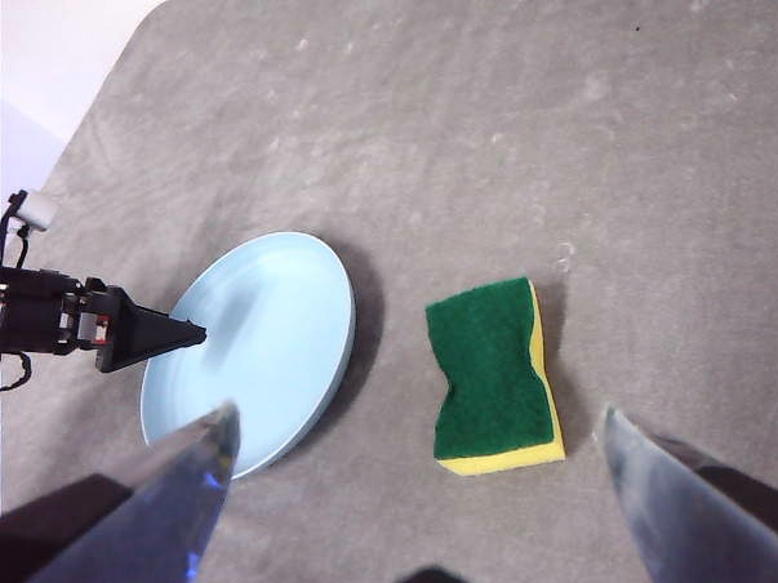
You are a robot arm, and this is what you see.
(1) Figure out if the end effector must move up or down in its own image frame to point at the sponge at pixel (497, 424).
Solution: down
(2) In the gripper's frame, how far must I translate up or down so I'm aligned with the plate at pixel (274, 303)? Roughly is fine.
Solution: down 10 cm
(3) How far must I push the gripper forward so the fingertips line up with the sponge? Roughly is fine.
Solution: ~14 cm
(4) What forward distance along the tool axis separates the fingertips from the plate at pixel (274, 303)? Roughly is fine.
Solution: ~33 cm
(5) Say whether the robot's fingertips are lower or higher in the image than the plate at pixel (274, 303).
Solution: lower
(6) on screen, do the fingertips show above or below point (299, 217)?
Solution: below
